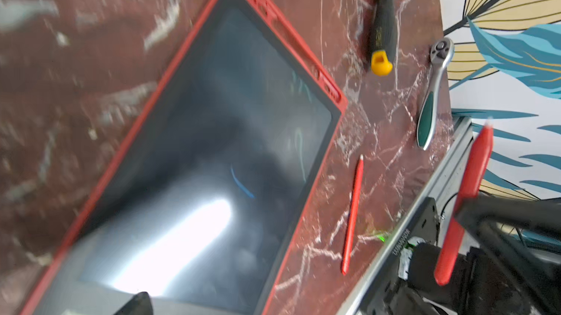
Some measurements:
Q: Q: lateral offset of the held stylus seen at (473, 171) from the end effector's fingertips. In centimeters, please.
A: Just about 11.7 centimeters to the right.
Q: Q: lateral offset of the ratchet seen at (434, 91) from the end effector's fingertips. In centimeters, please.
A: Just about 21.9 centimeters to the right.
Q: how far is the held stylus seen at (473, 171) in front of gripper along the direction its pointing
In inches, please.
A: About 2.6 inches, forward only.
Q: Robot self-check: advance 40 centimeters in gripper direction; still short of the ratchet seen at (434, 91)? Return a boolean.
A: False
